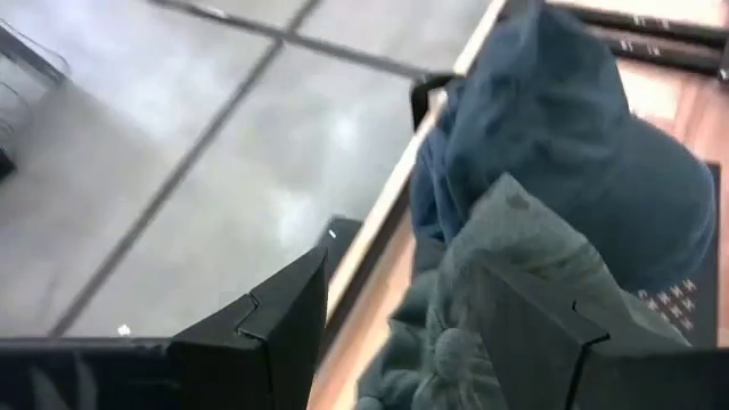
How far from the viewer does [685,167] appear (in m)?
0.29

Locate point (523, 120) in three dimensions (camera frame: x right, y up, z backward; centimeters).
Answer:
(9.6, 5.4, -22.5)

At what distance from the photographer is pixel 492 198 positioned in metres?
0.15

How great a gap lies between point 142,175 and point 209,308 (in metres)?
0.85

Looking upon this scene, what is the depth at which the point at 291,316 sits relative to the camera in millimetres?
68

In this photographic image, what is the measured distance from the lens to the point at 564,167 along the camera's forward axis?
22.1 cm

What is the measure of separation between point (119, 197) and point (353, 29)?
4.910 feet

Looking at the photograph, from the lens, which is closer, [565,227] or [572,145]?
[565,227]

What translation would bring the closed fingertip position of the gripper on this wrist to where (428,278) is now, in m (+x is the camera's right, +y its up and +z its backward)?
(0.031, -0.027, -0.135)

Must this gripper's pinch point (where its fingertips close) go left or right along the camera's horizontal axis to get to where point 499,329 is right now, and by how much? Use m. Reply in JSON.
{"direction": "right", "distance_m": 0.021}

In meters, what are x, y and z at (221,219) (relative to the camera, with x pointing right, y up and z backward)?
(-0.644, -0.048, -1.634)

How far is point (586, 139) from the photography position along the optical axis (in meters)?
0.23

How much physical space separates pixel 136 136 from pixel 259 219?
38.86 inches

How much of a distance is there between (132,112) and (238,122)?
71.5 centimetres

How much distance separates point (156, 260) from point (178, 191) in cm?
33.9

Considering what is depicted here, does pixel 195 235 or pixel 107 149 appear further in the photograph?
pixel 107 149

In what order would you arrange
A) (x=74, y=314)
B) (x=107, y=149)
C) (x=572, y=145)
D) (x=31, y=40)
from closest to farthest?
(x=572, y=145) → (x=74, y=314) → (x=107, y=149) → (x=31, y=40)

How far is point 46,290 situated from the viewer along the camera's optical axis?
166.8 centimetres

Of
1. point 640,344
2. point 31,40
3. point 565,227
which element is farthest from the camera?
point 31,40

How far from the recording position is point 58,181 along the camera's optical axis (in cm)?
195.0

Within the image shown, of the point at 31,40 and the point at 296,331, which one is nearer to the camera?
the point at 296,331

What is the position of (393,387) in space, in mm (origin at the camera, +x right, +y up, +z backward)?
(12, -80, -164)

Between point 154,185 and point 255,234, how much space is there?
0.66m

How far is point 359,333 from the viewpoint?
48.1cm

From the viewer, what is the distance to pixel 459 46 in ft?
5.88

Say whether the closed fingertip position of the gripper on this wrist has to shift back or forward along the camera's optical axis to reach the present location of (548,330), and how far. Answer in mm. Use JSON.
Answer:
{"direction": "back", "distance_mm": 42}

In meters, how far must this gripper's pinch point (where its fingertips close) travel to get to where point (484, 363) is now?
0.06
